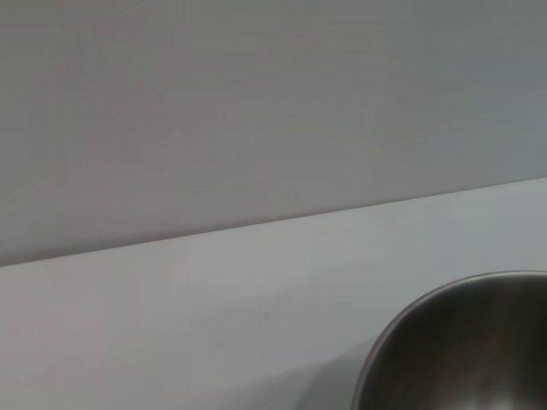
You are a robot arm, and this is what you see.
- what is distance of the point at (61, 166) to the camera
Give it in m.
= 0.332
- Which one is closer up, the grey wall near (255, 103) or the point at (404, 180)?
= grey wall near (255, 103)
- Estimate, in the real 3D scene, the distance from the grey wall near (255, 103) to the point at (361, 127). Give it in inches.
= 3.4
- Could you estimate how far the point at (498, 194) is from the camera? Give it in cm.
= 46.0
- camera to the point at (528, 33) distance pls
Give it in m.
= 0.362
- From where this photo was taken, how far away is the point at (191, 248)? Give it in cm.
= 39.4
